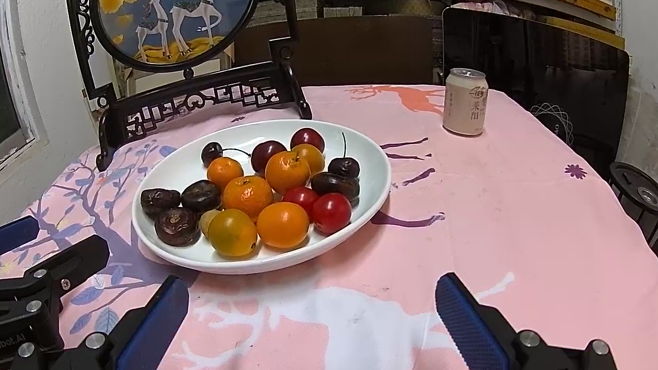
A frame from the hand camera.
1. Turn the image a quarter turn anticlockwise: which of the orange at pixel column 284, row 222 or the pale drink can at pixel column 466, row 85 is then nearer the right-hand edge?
The orange.
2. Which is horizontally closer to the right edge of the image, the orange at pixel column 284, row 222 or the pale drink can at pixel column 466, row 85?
The pale drink can.
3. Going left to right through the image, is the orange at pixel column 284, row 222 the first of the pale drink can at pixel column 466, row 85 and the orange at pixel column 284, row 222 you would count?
Yes.
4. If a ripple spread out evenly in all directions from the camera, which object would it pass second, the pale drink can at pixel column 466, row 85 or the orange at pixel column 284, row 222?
The pale drink can.
